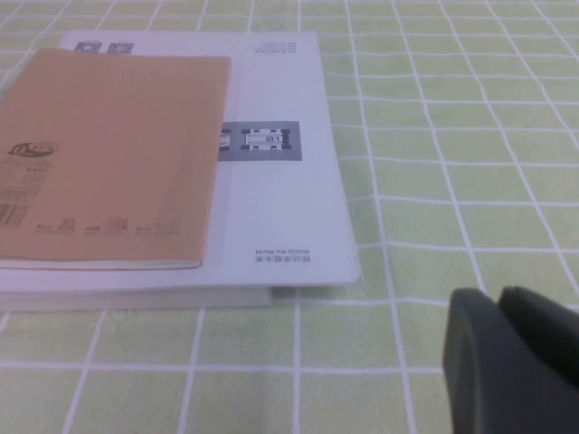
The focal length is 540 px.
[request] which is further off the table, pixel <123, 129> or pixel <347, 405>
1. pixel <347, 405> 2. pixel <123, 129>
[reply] 2
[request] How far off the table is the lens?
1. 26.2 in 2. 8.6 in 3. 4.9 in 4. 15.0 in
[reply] 2
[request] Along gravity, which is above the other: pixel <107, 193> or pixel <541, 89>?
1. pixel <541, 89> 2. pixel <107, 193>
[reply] 2
